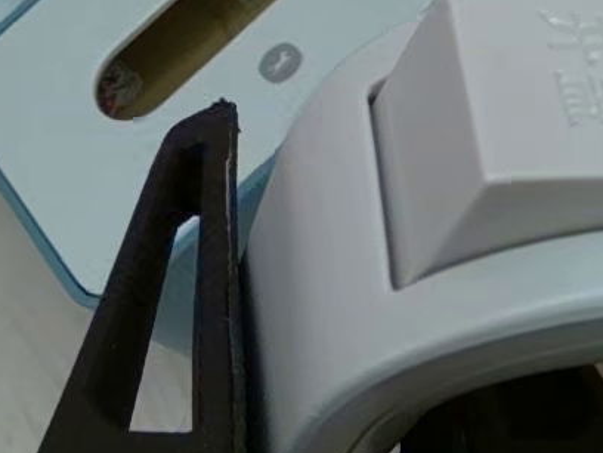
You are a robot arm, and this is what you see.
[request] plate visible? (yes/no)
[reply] no
